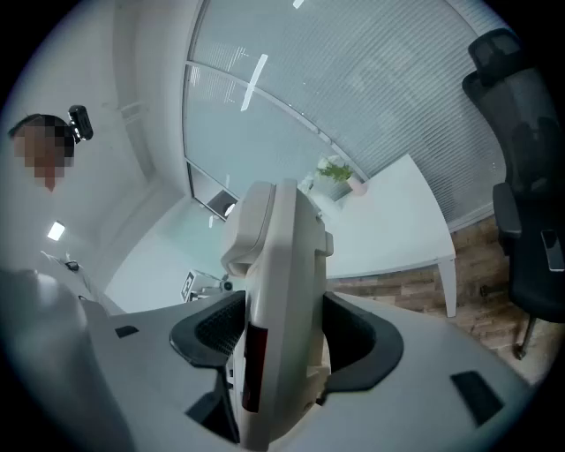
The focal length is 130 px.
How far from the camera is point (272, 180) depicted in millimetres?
1080

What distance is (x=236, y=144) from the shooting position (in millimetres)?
955

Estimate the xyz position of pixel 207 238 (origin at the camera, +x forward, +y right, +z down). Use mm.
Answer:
(1994, -1232, 238)

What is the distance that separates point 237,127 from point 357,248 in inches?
43.13

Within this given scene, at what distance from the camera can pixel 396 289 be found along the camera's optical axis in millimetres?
711

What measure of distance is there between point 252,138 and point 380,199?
2.983 ft

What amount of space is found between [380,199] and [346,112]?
18.81 inches

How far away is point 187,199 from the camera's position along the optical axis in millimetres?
2043

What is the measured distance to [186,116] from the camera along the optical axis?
0.876 m

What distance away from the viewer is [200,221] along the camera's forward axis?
80.22 inches

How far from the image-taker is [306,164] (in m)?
0.854

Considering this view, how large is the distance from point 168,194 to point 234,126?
78.88 inches

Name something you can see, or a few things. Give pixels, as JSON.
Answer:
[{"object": "telephone", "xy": [281, 292]}]

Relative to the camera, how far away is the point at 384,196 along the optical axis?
0.481 meters

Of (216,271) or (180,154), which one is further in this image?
(216,271)

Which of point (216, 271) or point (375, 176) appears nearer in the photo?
point (375, 176)

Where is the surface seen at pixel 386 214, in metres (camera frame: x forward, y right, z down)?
(0.425, 0.387, -0.035)

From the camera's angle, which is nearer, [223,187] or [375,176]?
[375,176]
